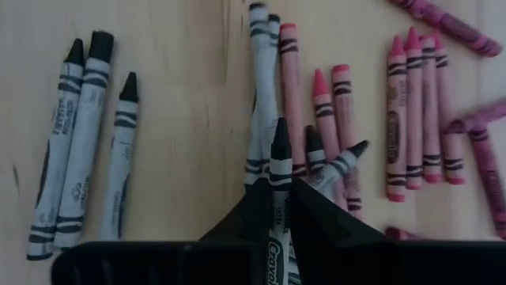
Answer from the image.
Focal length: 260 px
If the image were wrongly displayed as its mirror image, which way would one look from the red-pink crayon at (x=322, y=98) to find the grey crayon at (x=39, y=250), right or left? Right.
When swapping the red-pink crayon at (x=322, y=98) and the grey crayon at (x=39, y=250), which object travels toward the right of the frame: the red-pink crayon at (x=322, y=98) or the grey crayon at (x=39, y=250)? The grey crayon.
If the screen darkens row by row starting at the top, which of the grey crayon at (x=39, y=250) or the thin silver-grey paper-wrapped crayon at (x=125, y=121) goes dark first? The thin silver-grey paper-wrapped crayon.
